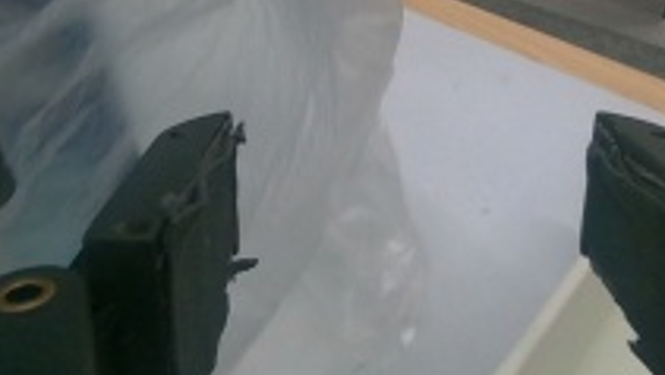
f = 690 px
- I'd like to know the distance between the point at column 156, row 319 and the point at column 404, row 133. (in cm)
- Around 32.0 cm, point to point.
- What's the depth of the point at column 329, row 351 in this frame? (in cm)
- 28.5 cm or so.
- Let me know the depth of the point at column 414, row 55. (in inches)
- About 17.1 in.
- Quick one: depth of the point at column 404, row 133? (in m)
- Approximately 0.381 m.
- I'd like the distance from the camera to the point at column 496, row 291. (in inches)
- Maybe 12.1 in.
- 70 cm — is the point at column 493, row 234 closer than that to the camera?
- yes
